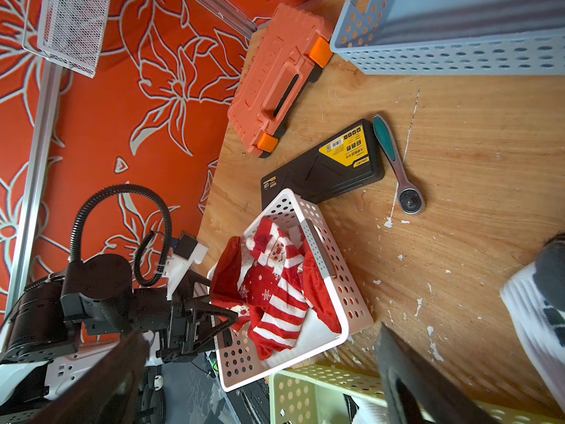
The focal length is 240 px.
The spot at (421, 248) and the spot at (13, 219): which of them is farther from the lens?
The spot at (13, 219)
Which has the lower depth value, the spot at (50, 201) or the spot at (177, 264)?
The spot at (177, 264)
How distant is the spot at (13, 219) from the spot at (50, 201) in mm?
79 millimetres
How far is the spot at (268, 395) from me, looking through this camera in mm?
453 millimetres
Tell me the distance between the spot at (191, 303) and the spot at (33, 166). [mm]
518 millimetres
